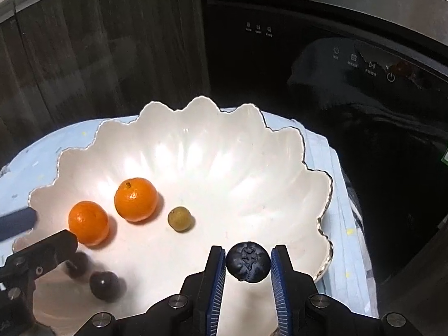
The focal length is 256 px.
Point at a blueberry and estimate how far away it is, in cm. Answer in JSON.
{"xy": [248, 263], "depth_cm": 11.4}
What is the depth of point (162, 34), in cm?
49.4
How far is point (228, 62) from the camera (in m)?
0.50
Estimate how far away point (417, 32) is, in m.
0.18
